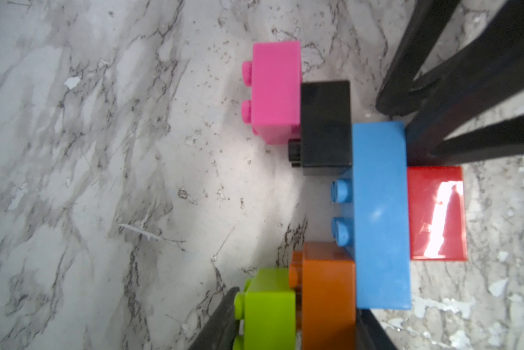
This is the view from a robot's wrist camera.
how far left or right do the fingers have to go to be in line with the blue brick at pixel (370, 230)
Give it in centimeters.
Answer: right 3.0 cm
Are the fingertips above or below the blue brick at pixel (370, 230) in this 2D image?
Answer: below
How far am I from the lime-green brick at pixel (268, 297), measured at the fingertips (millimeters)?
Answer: 24 mm
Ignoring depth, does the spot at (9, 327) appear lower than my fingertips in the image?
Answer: yes
